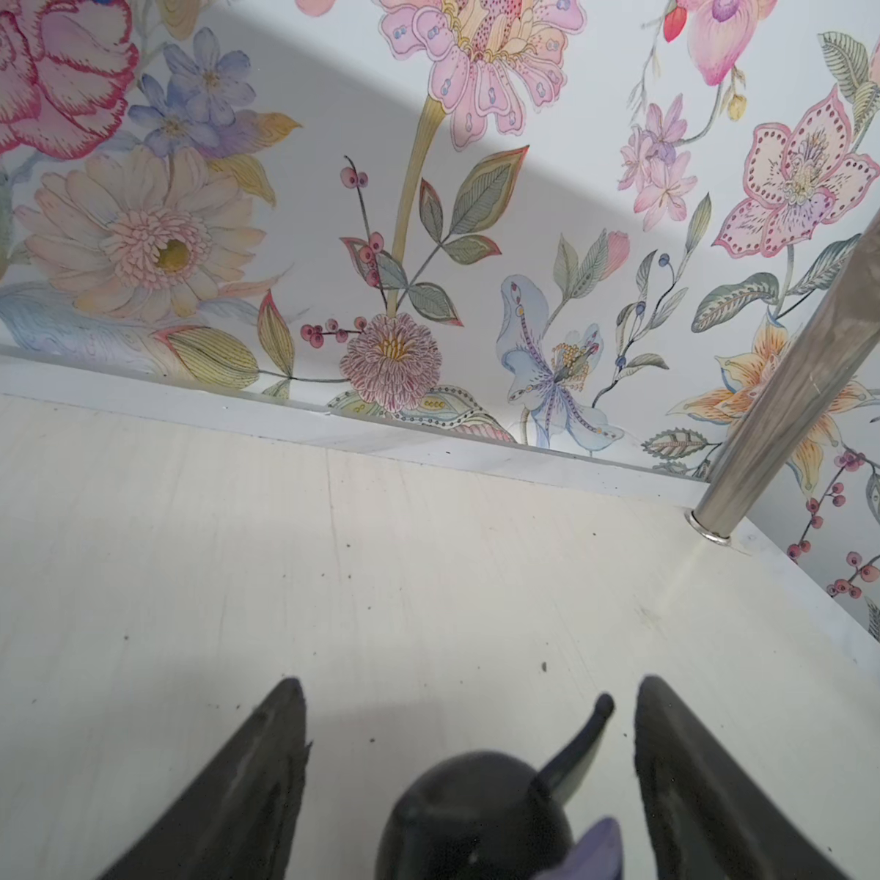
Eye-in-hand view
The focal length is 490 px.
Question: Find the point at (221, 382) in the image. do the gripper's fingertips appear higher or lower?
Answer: lower

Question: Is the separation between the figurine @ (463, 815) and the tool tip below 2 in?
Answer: yes

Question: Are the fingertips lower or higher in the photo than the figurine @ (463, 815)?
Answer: higher

